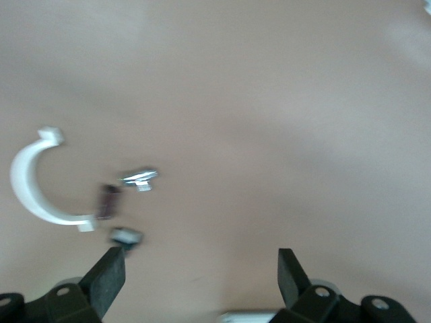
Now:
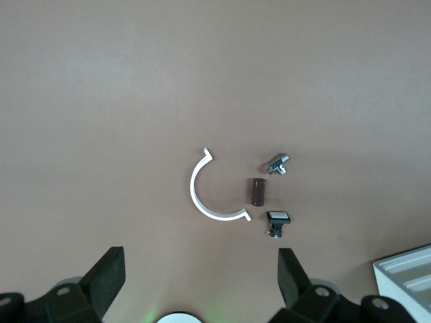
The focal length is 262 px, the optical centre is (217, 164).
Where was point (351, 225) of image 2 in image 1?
[213, 268]
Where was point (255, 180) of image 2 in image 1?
[108, 187]
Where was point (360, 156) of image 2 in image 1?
[244, 199]
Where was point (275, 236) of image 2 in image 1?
hidden
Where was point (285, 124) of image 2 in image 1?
[164, 134]
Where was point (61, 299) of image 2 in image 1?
on the gripper
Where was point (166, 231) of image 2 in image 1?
out of view
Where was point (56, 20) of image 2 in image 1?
out of view
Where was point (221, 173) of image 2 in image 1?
[69, 165]
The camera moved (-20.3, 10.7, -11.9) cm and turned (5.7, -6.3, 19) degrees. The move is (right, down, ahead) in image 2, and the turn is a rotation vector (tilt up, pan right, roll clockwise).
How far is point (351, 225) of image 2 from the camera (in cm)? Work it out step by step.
Same point in image 1: (213, 268)
Lens distortion: small
Without the rotation = (213, 268) rotated by (-5.7, 6.3, -19) degrees = (282, 291)
Shift in x = 282 - 351 = -69 px
Pixels from centre = 282 - 217 = 65 px
Depth = (focal length × move right - pixels from centre × move ahead) / shift = (262 × (-20.3) - 65 × (-11.9)) / (-69) = (-5318.6 - (-773.5)) / (-69) = -4545.1 / (-69) = 65.9 cm
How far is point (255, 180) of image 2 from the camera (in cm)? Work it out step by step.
Same point in image 1: (108, 187)
Lens distortion: small
Without the rotation = (108, 187) rotated by (-5.7, 6.3, -19) degrees = (155, 241)
Shift in x = 155 - 255 = -100 px
Pixels from centre = 155 - 217 = -62 px
Depth = (focal length × move right - pixels from centre × move ahead) / shift = (262 × (-20.3) - (-62) × (-11.9)) / (-100) = (-5318.6 - 737.8) / (-100) = -6056.4 / (-100) = 60.6 cm
